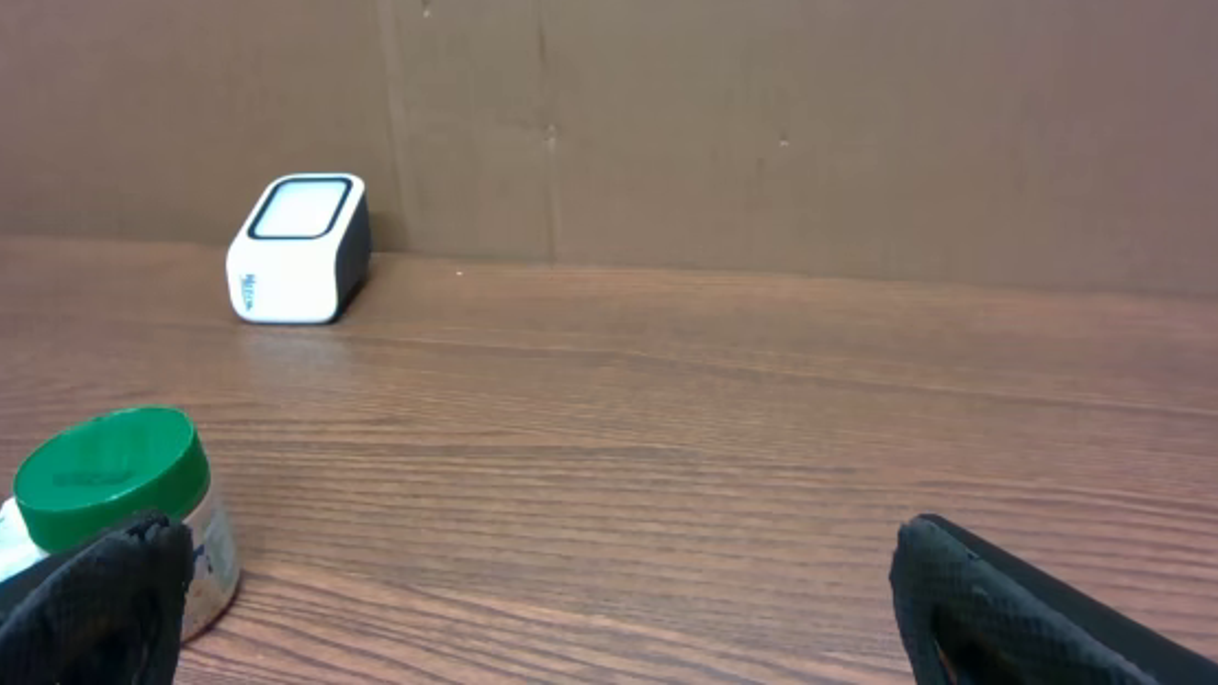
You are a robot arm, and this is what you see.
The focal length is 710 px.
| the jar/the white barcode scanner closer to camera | the jar |
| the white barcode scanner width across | 10.9 cm |
